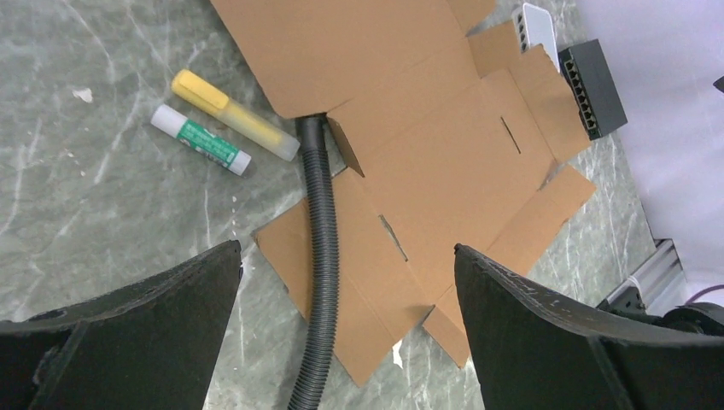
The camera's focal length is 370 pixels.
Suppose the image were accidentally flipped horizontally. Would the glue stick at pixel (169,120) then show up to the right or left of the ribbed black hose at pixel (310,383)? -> right
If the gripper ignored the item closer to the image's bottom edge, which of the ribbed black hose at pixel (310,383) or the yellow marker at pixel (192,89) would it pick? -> the yellow marker
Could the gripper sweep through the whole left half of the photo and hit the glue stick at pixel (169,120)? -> yes
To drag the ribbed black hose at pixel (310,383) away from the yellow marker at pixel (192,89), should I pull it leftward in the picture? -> no
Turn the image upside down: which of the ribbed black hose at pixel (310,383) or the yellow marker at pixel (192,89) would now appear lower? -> the yellow marker
